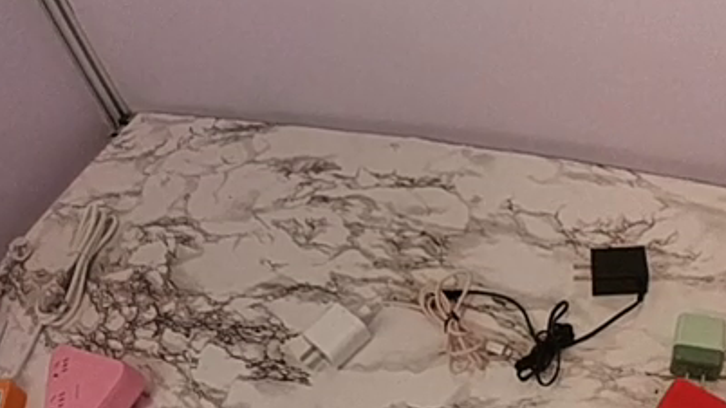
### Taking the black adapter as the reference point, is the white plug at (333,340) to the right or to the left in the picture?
left

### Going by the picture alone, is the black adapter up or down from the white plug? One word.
up

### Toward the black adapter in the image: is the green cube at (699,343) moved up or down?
up

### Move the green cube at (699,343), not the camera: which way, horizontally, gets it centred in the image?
left

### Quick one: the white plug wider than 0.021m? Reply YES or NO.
YES

